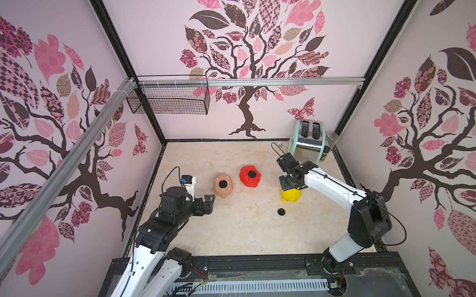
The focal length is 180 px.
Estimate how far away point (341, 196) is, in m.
0.51
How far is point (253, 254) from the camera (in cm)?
79.5
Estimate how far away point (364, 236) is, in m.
0.46
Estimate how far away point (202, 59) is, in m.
0.87
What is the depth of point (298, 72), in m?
0.94
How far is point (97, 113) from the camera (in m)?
0.70
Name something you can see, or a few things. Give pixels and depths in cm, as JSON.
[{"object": "black plug", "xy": [252, 174], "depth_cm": 95.2}, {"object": "black plug", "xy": [223, 184], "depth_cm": 91.1}, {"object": "red piggy bank", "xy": [244, 177], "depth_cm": 93.9}, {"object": "peach piggy bank", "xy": [221, 192], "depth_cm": 91.1}, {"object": "black base frame", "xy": [369, 274], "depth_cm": 73.8}, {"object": "black wire basket", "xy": [190, 94], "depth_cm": 96.0}]
